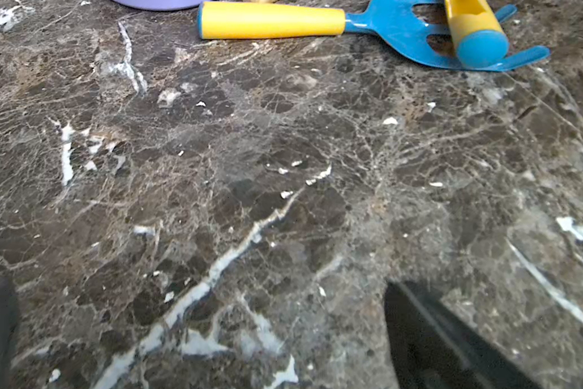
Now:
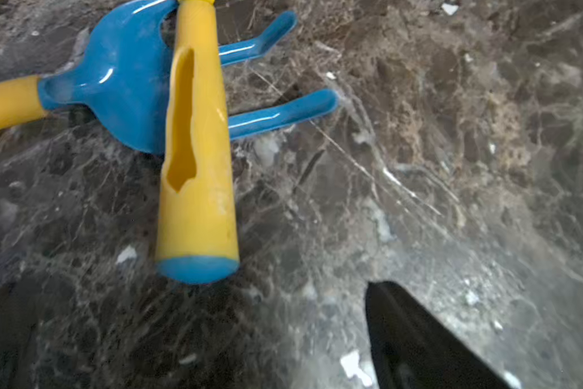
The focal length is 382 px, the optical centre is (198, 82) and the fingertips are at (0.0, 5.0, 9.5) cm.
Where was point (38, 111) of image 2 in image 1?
[340, 30]
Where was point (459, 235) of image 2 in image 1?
out of view
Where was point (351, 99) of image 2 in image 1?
[557, 85]
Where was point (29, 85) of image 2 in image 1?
[341, 13]
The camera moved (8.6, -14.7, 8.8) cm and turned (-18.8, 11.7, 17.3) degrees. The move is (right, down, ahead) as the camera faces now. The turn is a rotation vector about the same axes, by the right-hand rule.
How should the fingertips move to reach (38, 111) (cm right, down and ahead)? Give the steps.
Same point in image 1: (340, 30)
Lens distortion: small
Without the rotation = (340, 30) rotated by (18.8, -11.7, -17.3) degrees = (226, -134)
Disparity in y = -134 - 111 = -245 px
Pixels from centre = -134 - 82 = -216 px
Depth = (focal length * move down - pixels from centre * move ahead) / disparity = (382 * (-14.7) - (-216) * 8.8) / (-245) = (-5615.4 - (-1900.8)) / (-245) = -3714.6 / (-245) = 15.2 cm
Right of the camera = (x - centre x) * depth / focal length = (38 - 198) * 15.2 / 382 = -6.4 cm
Down from the camera = (y - centre y) * depth / focal length = (111 - 82) * 15.2 / 382 = 1.2 cm
From the fingertips = (right, down, depth) - fingertips = (-6.4, 1.2, 15.2) - (0.0, 5.0, 9.5) = (-6.4, -3.8, 5.7) cm
Would the fingertips close on that exact spot? no
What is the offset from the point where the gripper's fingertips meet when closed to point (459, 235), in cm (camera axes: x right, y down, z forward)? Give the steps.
Same point in image 1: out of view, so can't triangulate
Estimated depth ≈ 14.8 cm
Right of the camera ≈ 10.2 cm
Down from the camera ≈ 5.6 cm
From the fingertips = (right, down, depth) - fingertips = (10.2, 5.6, 14.8) - (0.0, 5.0, 9.5) = (10.2, 0.6, 5.3) cm
Would the fingertips close on that exact spot? no
